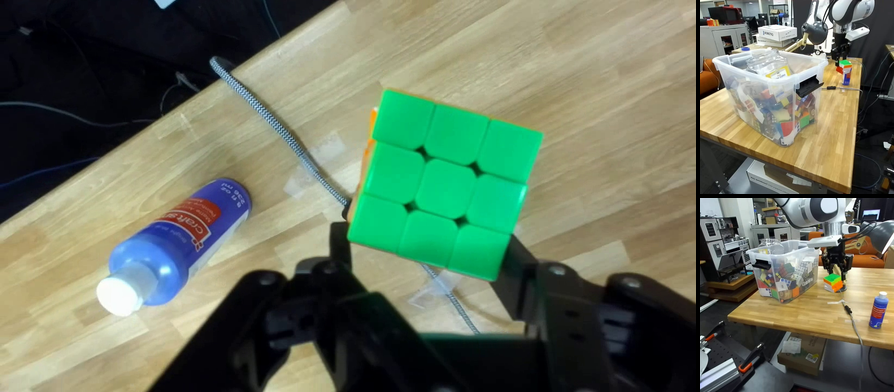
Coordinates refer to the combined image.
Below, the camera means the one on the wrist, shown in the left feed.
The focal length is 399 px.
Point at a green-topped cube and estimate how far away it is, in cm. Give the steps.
Position in the image: (446, 187)
Opposite edges: (420, 182), (471, 196)
Apparent size = sqrt((471 - 420)^2 + (196 - 182)^2) = 53 px
Actual size: about 1.9 cm
Distance from the camera = focal length * actual size / apparent size = 399 * 1.9 / 53 = 14.3 cm
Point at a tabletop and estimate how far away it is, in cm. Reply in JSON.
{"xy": [598, 137], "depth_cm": 32.5}
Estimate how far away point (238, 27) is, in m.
1.04
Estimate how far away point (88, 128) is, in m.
1.18
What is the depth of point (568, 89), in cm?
31.6
